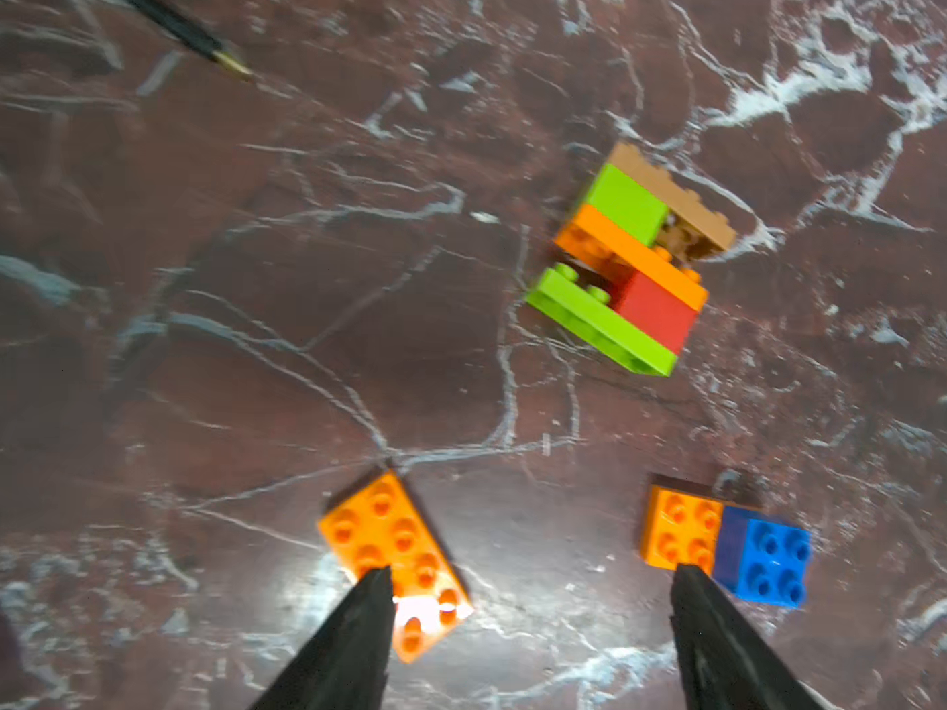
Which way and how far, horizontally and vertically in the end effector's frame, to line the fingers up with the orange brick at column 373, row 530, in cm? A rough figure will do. 6 cm to the left / 6 cm down
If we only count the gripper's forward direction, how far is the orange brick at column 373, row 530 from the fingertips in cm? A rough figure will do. 6 cm
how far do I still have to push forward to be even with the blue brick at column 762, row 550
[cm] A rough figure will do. 7 cm
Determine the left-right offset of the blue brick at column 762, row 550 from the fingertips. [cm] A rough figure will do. 10 cm to the right
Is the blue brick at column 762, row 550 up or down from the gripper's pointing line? down
